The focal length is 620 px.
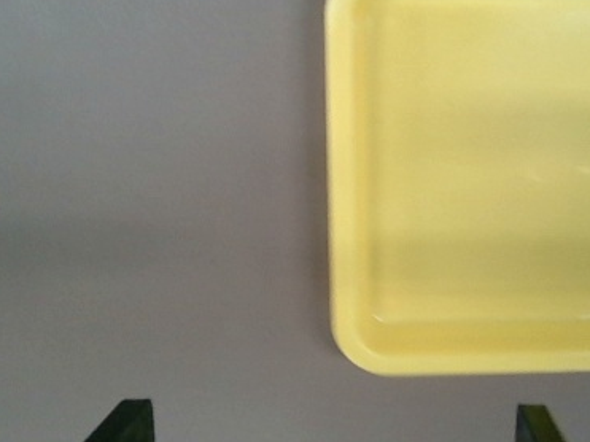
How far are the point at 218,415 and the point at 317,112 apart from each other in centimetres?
23.1

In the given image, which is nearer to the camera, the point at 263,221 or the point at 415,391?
the point at 263,221

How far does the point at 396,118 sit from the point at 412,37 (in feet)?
0.166

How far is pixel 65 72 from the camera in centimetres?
39.1

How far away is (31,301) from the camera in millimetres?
443

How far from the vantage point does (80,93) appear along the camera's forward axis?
394 mm

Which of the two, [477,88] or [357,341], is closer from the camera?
[477,88]

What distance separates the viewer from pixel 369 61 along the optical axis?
1.209 ft

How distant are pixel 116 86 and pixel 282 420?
256mm

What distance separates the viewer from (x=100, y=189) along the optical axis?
1.356 feet

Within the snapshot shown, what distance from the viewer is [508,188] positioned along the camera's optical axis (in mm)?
388

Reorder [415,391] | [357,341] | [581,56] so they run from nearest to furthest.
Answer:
[581,56] < [357,341] < [415,391]

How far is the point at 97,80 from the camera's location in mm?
391

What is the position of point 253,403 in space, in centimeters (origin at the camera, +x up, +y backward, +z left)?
(-13.0, -45.3, 2.8)

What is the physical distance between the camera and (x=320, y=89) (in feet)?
1.242

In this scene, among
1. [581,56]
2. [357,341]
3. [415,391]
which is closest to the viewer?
[581,56]

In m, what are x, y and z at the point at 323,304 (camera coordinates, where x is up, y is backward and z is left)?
(-0.057, -0.424, -0.021)

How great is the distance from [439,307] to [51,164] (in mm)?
270

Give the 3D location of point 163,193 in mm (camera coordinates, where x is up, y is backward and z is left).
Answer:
(18, -410, 83)

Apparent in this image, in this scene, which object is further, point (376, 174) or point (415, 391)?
point (415, 391)

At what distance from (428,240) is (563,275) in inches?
3.86

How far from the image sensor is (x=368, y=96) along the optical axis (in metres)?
0.375

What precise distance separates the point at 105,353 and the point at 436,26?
313mm
